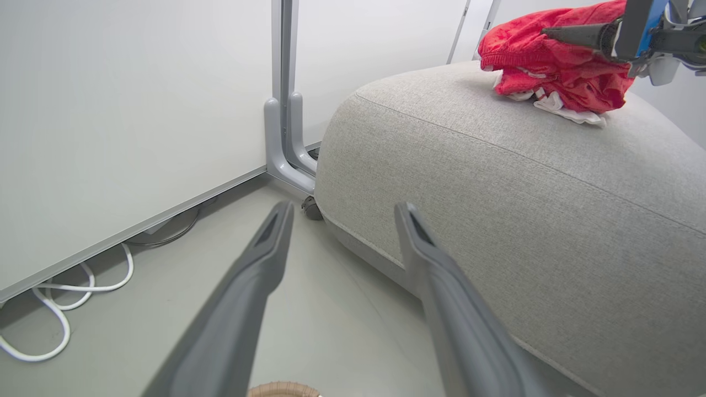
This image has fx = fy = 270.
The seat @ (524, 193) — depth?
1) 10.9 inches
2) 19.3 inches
1
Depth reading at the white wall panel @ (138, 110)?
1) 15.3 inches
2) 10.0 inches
1
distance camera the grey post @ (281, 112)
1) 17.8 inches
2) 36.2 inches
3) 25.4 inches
3
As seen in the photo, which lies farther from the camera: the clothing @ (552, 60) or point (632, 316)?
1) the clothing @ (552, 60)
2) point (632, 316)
1
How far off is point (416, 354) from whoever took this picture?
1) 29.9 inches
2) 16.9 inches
2
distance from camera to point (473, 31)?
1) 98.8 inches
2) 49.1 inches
2
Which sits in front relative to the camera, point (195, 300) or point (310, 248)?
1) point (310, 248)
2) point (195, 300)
2
